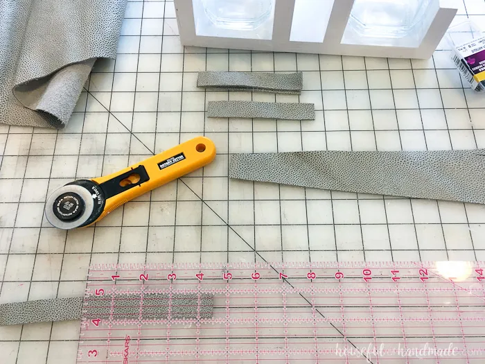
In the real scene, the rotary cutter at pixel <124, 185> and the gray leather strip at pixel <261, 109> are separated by 15.7 cm, point to point.
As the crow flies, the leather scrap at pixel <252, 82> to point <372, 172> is 15.4 cm.
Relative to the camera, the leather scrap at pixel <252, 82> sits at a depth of 63.6 cm.
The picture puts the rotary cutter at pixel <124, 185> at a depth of 58.8 cm.
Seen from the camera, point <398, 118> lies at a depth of 62.8 cm.
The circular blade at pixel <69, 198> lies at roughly 57.2 cm from the camera.
